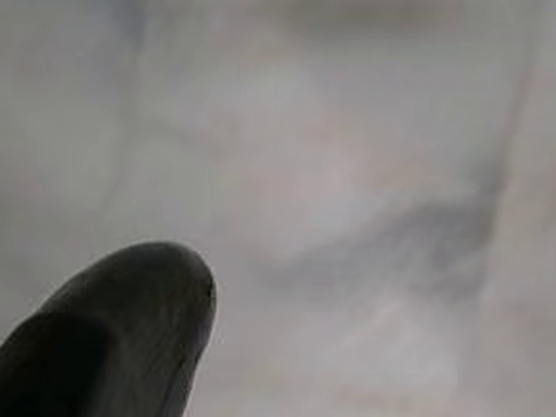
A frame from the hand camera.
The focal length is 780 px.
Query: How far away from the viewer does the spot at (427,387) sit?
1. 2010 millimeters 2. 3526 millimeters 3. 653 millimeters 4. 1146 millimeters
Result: 3.
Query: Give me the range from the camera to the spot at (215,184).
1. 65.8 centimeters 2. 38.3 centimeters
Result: 1.
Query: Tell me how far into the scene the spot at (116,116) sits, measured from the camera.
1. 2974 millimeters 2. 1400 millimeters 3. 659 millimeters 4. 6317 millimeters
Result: 3.
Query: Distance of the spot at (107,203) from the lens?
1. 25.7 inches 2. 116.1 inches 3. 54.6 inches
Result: 1.
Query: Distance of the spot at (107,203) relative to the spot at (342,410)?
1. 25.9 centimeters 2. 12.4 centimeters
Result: 1.
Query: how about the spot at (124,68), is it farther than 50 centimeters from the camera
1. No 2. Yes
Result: 2.
